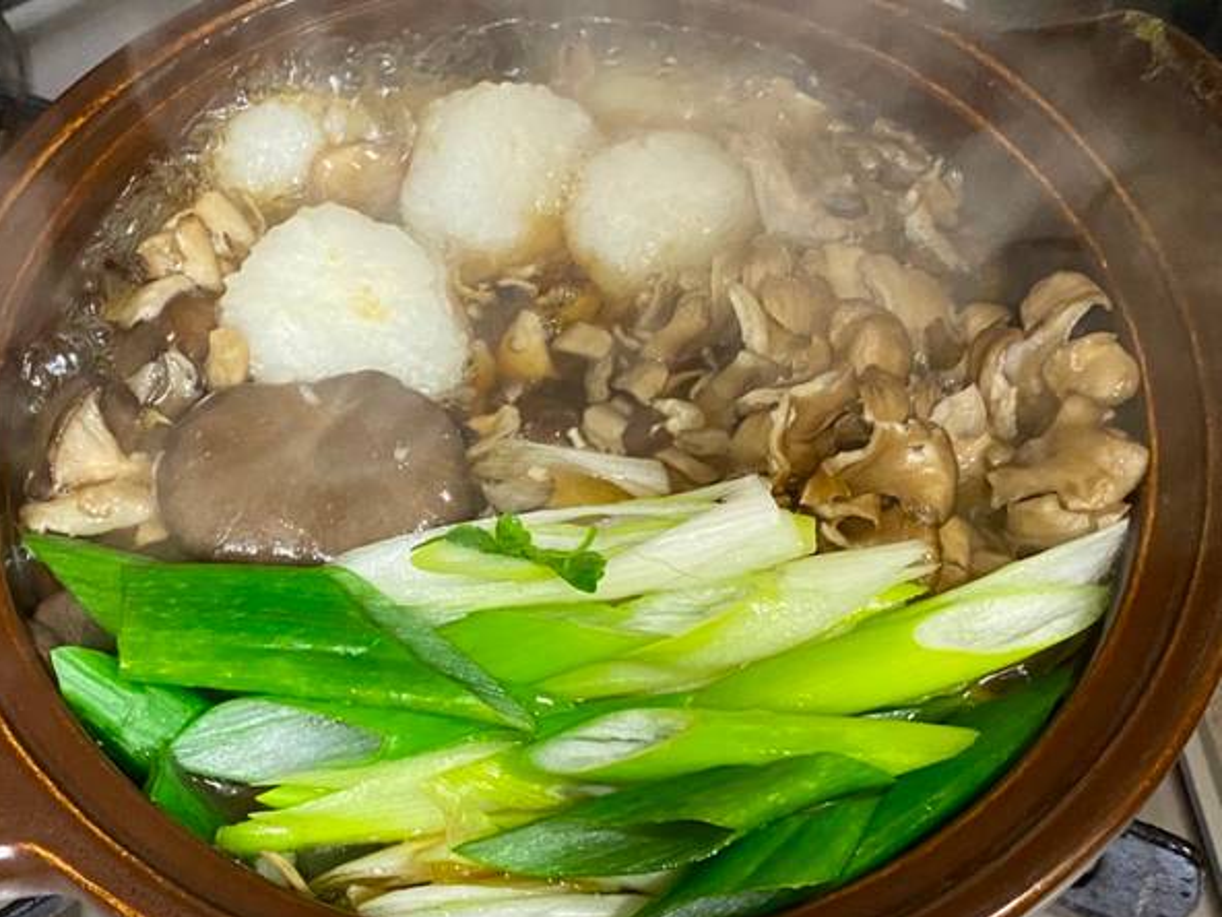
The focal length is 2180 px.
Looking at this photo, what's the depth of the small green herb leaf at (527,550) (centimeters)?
Estimated at 40.4 cm.
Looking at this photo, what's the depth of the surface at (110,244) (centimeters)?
Estimated at 45.9 cm.
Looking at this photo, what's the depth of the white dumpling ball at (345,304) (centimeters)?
Estimated at 45.0 cm.
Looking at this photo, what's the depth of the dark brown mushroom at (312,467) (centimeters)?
Estimated at 42.6 cm.
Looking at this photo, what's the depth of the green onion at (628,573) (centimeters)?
Estimated at 41.1 cm.
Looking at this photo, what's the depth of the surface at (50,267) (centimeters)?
Estimated at 44.1 cm.
